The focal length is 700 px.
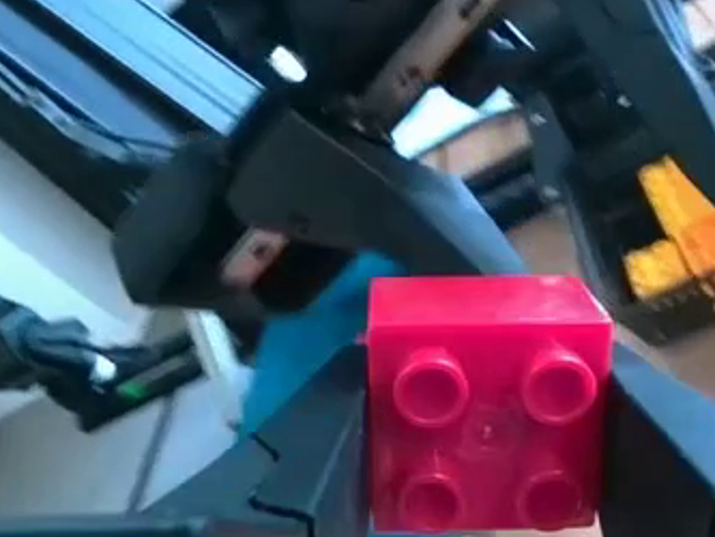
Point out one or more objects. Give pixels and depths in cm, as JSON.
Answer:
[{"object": "red block", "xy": [486, 404], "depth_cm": 9.1}]

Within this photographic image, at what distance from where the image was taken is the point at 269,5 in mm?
149

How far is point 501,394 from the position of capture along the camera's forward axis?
90mm

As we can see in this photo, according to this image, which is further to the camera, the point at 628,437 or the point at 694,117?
the point at 694,117

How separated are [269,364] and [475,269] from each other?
0.420 metres

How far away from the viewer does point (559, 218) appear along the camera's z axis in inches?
20.88

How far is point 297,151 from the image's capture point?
0.481ft

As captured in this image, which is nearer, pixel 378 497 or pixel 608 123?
pixel 378 497

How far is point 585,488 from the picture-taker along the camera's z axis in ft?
0.301

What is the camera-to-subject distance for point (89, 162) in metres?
0.551

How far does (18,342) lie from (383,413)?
65.6cm

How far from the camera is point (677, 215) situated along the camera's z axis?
415 millimetres

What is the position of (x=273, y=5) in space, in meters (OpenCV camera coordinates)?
(-0.018, -0.056, 0.149)

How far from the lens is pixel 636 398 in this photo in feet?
0.268

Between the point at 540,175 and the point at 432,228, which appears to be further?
the point at 540,175

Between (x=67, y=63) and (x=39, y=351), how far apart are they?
1514 mm

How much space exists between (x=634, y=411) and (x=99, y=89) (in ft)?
6.988

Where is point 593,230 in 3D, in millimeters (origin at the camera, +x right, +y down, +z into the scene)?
(152, -24, 438)
